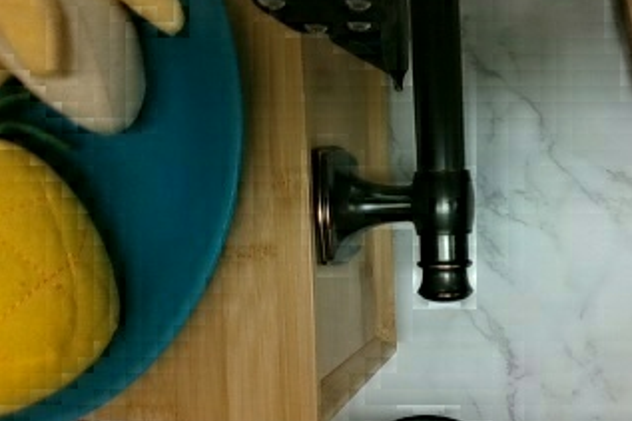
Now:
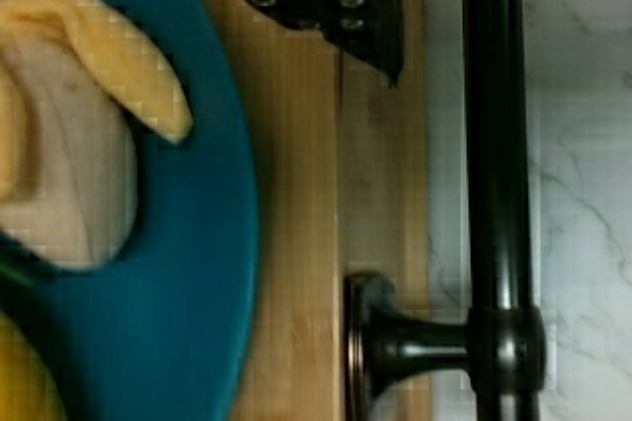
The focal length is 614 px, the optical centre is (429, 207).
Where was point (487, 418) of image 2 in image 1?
[427, 254]
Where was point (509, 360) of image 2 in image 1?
[444, 209]
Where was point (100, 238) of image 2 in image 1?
[119, 111]
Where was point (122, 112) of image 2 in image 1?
[127, 11]
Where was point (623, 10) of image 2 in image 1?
out of view
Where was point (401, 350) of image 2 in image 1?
[360, 207]
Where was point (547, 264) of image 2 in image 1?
[489, 148]
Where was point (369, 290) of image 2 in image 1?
[334, 158]
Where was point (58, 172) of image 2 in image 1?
[86, 57]
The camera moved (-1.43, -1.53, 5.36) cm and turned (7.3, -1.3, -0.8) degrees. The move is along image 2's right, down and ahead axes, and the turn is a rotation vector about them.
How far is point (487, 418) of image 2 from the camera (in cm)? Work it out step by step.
Same point in image 1: (427, 254)
Lens distortion: small
Without the rotation = (427, 254) rotated by (-7.3, 1.3, 0.8) degrees = (440, 334)
Disparity in y = 334 - 418 = -84 px
Pixels from centre = 334 - 207 = 127 px
Depth = (focal length * move down - pixels from centre * move ahead) / disparity = (614 * (-1.53) - 127 * 5.36) / (-84) = (-939.42 - 680.72) / (-84) = -1620.14 / (-84) = 19.3 cm
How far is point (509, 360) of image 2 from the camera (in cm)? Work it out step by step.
Same point in image 1: (444, 209)
Lens distortion: small
Without the rotation = (444, 209) rotated by (-7.3, 1.3, 0.8) degrees = (458, 288)
Disparity in y = 288 - 360 = -72 px
Pixels from centre = 288 - 207 = 81 px
Depth = (focal length * move down - pixels from centre * move ahead) / disparity = (614 * (-1.53) - 81 * 5.36) / (-72) = (-939.42 - 434.16) / (-72) = -1373.58 / (-72) = 19.1 cm
